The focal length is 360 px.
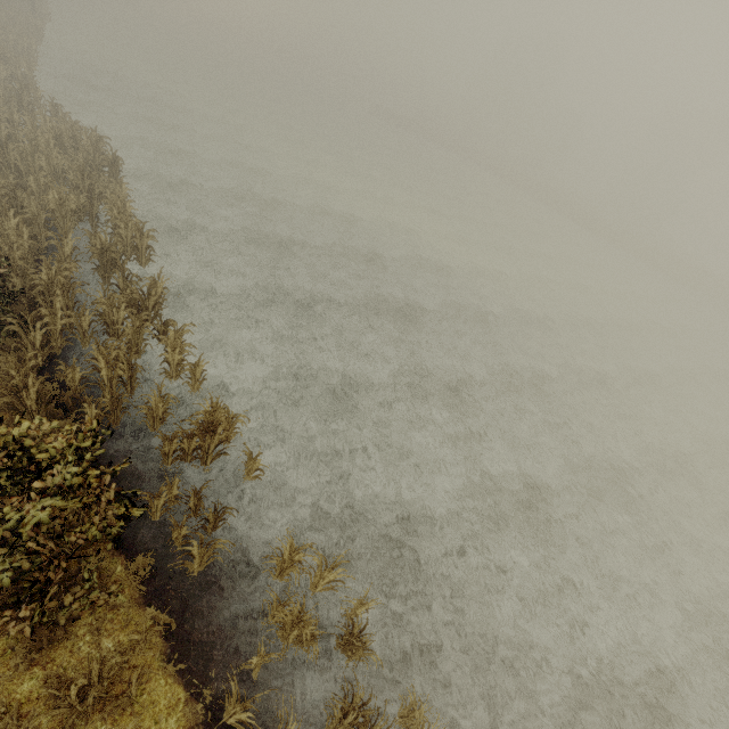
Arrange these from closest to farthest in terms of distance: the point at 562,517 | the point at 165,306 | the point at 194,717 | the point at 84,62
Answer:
1. the point at 194,717
2. the point at 562,517
3. the point at 165,306
4. the point at 84,62

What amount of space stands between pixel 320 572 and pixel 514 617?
5378mm

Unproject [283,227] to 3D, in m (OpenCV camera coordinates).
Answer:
(-4.55, -7.67, 20.36)

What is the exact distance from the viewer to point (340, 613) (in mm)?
7918

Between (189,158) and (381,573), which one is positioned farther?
(189,158)

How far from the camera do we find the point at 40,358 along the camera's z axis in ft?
30.8

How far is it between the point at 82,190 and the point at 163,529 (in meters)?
14.4

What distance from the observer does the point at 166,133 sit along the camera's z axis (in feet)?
81.5

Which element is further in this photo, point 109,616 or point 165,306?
point 165,306

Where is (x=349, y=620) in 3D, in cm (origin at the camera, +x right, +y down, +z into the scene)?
(-33, 545, 777)

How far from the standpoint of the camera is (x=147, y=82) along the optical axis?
106ft

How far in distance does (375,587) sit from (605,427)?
13657 mm

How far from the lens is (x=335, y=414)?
11.9 meters

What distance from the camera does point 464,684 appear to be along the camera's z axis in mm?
7754

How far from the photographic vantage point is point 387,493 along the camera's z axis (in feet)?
34.2

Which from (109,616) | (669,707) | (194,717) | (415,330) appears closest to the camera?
(194,717)

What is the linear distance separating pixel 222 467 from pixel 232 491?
72 cm

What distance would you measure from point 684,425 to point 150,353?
25.1 metres

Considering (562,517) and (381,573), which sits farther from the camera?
(562,517)

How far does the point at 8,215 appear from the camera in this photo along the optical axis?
1135 cm

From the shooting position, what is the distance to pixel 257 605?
750cm
